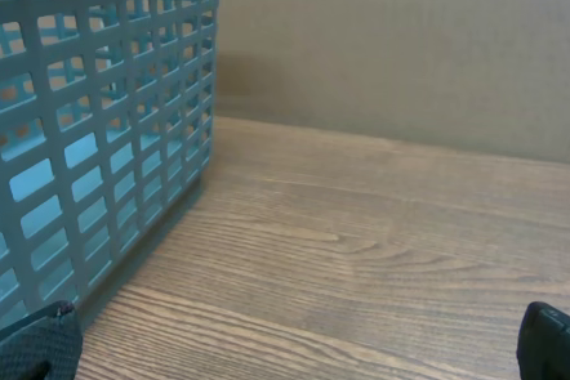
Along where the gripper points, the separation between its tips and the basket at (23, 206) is 0.11 metres.
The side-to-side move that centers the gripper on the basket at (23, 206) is 0.13 metres left.
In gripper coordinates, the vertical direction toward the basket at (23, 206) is down.
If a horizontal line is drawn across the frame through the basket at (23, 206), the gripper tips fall below it.
